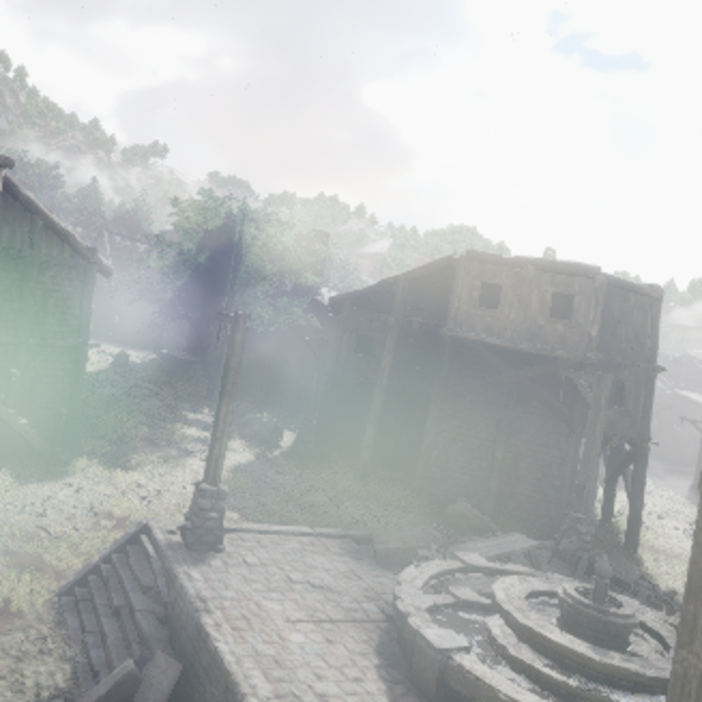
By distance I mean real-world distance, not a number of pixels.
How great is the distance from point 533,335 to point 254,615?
16570 mm

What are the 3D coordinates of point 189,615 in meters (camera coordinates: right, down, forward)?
(-2.72, 4.29, 11.60)

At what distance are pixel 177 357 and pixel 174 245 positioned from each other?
10.4 metres

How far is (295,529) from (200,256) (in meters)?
21.5

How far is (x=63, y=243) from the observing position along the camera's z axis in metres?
22.6

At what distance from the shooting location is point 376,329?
3139 centimetres

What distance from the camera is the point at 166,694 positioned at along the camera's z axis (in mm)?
10990

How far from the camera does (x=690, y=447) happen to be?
60600mm

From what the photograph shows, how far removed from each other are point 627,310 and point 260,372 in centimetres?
2166

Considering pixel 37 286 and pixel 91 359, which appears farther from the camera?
pixel 91 359

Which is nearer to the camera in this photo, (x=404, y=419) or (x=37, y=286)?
(x=37, y=286)

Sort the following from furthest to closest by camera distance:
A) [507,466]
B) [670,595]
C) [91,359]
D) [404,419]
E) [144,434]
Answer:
[91,359] → [404,419] → [507,466] → [144,434] → [670,595]

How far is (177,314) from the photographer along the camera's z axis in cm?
3501

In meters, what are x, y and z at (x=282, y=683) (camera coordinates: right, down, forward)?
(-1.07, 4.61, 10.28)

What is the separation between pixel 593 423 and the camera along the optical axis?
1913cm

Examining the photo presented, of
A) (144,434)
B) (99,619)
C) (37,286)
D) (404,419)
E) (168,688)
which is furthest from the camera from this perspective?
(404,419)

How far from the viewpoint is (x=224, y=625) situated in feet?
37.4

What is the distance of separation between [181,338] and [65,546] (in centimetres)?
4276

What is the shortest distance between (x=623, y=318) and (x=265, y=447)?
14.8 m

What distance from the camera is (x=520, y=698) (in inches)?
398

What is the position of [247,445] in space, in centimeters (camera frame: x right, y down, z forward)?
(-451, 389, 2932)

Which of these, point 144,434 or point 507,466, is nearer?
point 144,434

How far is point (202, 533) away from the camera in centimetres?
1403
